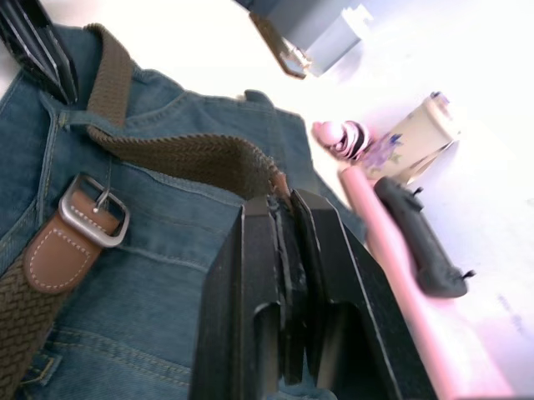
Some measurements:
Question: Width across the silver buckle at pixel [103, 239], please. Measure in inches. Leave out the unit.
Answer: 1.6

